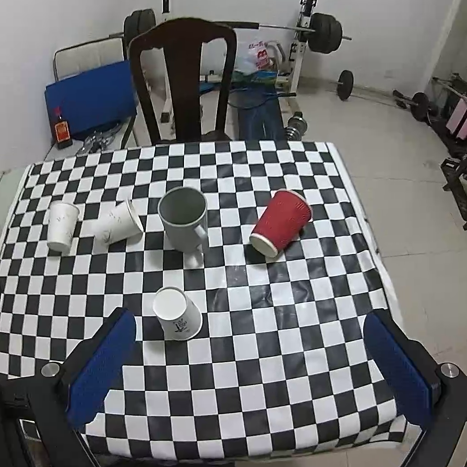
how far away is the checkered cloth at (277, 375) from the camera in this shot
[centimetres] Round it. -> 42 centimetres
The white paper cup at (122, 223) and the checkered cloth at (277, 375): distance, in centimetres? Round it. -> 39 centimetres
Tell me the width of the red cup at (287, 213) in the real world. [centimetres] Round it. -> 8 centimetres
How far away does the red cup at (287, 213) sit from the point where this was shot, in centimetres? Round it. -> 51 centimetres
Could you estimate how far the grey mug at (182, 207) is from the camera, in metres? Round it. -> 0.50 metres
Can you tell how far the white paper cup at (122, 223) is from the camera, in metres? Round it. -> 0.49 metres
